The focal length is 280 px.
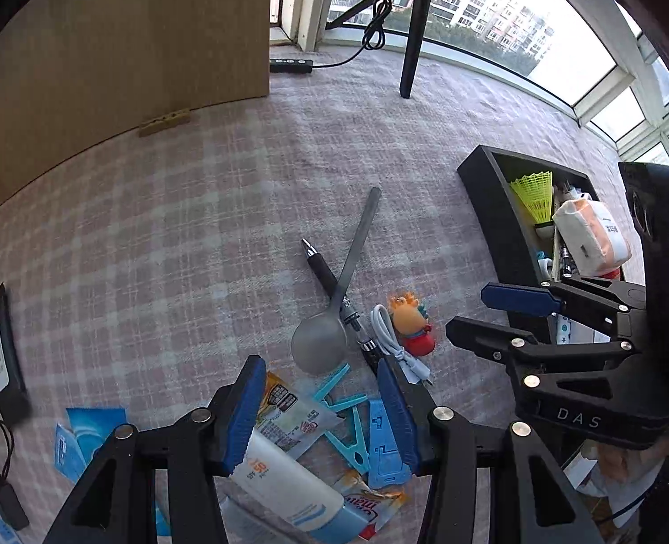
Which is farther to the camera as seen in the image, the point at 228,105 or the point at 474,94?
the point at 474,94

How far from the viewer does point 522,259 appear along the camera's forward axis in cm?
21.3

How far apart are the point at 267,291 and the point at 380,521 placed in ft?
0.708

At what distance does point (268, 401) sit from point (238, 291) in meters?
0.083

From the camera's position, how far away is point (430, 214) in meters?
0.251

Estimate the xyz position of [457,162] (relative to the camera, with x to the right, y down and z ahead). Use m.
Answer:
(0.145, -0.130, 0.284)

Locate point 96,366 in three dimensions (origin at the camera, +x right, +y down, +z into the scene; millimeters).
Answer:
(-197, 75, 154)

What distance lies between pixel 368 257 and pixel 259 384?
0.493 ft

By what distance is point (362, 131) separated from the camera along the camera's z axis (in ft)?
0.877

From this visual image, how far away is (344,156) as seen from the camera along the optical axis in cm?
25.1

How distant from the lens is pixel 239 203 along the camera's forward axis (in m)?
0.217

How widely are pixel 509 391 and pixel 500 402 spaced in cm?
1.7

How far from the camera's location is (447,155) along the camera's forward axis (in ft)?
0.930

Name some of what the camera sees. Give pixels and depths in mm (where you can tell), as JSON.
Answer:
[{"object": "black wipes pack", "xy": [2, 352]}, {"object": "orange-and-red toy keychain", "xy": [411, 325], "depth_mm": 194}, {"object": "wooden board", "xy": [126, 61]}, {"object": "black pen", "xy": [326, 277], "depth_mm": 205}, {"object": "white sunscreen tube", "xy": [281, 482], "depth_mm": 140}, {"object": "white USB cable", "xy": [394, 343]}]

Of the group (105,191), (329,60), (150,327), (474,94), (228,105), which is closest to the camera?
(150,327)

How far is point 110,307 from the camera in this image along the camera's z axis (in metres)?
0.171

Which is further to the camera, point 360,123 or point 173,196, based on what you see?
point 360,123

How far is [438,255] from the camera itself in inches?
9.44
